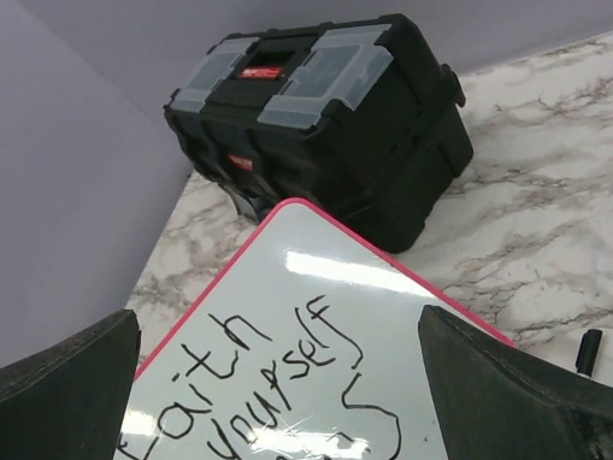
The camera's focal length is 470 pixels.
distance from camera to point x=101, y=417? Answer in centimeters. No need to be exact. Digits only.
=> 11
depth from camera for point x=260, y=183
Answer in centimeters. No need to be exact. Digits only.
=> 59
Please compute the straight-line distance between point x=83, y=111 and point x=101, y=417. Answer in centimeters. No need to be exact. Digits only.
=> 93
